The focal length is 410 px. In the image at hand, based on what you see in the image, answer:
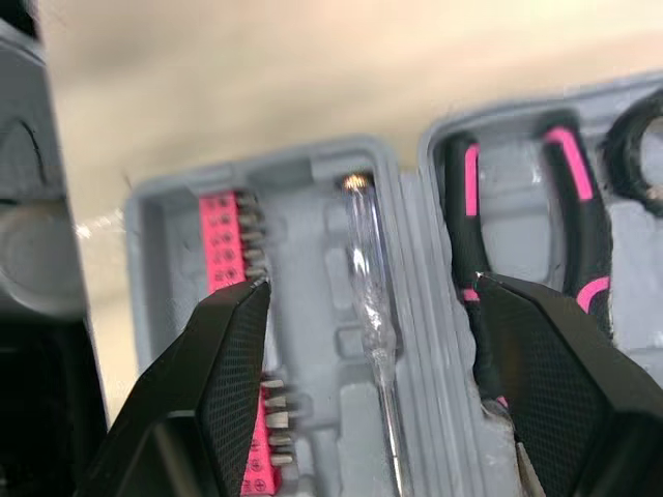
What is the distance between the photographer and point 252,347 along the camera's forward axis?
87mm

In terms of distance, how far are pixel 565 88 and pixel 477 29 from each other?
4.5 centimetres

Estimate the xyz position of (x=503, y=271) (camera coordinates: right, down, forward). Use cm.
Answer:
(6.5, 0.8, 15.6)

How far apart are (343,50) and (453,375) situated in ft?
0.487

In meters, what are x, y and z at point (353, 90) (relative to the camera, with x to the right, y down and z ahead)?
(0.009, -0.072, 0.184)

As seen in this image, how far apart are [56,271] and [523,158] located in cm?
29.7

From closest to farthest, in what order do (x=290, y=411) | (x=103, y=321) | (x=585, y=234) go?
(x=585, y=234) → (x=290, y=411) → (x=103, y=321)

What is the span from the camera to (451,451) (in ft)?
0.494

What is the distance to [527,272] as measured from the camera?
0.155 meters

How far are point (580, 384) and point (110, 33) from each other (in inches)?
9.99

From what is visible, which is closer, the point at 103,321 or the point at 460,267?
the point at 460,267

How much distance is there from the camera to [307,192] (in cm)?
17.5

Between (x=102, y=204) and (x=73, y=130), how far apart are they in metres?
0.045

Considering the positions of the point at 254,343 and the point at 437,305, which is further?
the point at 437,305

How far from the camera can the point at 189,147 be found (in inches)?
7.74

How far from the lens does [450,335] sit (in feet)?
0.502

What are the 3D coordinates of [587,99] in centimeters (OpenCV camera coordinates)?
(9.5, -5.6, 15.1)

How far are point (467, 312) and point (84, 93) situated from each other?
0.713ft

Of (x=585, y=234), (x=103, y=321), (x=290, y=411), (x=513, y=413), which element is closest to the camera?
(x=513, y=413)

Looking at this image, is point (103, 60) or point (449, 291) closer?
point (449, 291)

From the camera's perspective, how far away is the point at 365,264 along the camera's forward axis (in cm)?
16.5

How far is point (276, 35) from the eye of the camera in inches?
7.64

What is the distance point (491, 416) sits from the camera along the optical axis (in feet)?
0.493
